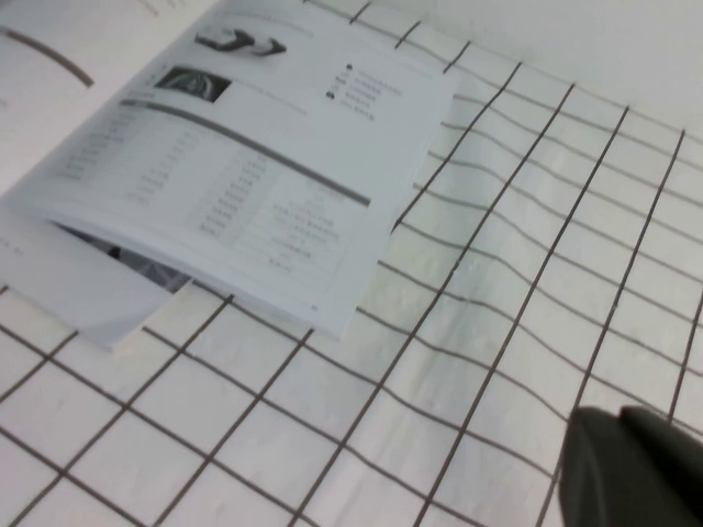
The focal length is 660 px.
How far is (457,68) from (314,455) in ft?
1.219

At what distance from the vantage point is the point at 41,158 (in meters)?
0.409

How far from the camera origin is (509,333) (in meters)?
0.386

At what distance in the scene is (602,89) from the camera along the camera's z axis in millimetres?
570

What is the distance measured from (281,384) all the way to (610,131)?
35.8 cm

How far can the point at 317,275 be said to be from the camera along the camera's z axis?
15.34 inches

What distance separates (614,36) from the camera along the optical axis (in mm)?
540

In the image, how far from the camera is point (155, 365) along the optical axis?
33.9 centimetres

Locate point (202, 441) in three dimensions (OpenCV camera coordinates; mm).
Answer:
(-70, 78, 317)

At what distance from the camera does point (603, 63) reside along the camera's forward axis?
0.557 m

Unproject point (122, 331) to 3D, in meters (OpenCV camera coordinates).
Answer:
(-0.118, 0.028, 0.346)

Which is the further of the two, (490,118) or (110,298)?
(490,118)

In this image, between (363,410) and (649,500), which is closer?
(649,500)

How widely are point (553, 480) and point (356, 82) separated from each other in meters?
0.322

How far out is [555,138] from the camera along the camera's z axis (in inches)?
20.57

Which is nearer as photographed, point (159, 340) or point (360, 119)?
point (159, 340)

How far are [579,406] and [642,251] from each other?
14.6 centimetres
